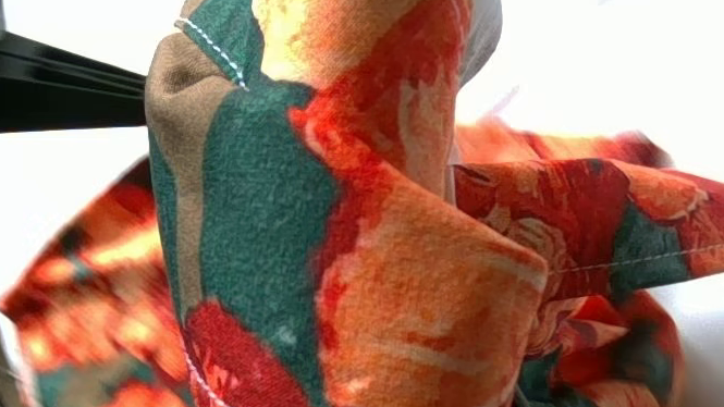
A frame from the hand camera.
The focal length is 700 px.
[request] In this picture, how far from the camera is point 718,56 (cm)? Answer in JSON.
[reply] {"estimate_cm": 34.7}
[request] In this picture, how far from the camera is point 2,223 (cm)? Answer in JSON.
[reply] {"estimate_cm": 59.5}
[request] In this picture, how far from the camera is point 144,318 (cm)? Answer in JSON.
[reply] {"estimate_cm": 45.6}
